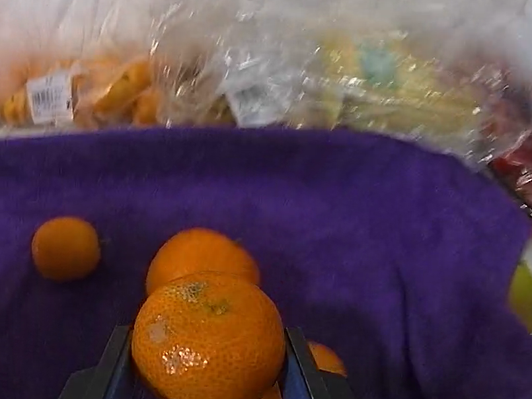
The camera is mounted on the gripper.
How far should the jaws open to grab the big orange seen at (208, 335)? 0.04 metres
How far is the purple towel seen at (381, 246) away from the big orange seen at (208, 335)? 0.13 metres
